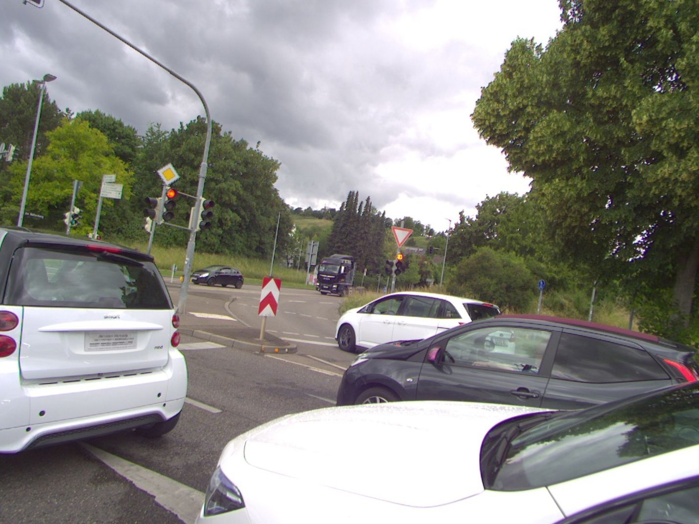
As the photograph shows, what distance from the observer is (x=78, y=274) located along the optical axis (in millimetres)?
3660

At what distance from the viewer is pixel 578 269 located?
12.9 meters

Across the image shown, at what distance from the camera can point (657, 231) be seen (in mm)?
12210

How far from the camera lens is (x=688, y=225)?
9.06 meters

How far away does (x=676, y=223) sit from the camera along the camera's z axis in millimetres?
9550

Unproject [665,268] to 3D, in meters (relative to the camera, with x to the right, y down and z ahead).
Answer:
(7.50, 0.16, 11.52)

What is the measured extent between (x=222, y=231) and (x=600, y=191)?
5268 centimetres

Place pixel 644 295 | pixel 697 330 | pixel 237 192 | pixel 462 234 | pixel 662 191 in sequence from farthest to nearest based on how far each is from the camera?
pixel 237 192 → pixel 462 234 → pixel 644 295 → pixel 697 330 → pixel 662 191

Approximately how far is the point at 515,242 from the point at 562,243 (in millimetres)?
22284

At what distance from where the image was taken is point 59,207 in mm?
54575

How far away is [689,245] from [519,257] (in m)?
18.0

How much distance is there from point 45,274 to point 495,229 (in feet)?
138

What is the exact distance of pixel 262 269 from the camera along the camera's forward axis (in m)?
60.6

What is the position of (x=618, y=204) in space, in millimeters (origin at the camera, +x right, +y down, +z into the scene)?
(5854, -1194, 10589)

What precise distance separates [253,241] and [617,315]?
44027 mm

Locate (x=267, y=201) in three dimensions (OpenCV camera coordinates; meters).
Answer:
(-11.07, -7.76, 65.35)

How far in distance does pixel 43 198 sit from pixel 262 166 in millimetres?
25403

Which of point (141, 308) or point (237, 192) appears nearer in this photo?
point (141, 308)

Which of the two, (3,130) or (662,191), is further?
(3,130)

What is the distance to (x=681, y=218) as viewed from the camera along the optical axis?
9316mm

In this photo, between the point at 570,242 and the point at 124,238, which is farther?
the point at 124,238

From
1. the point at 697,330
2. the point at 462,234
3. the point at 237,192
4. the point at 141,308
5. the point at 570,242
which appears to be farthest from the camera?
the point at 237,192

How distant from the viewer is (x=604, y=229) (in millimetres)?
11549
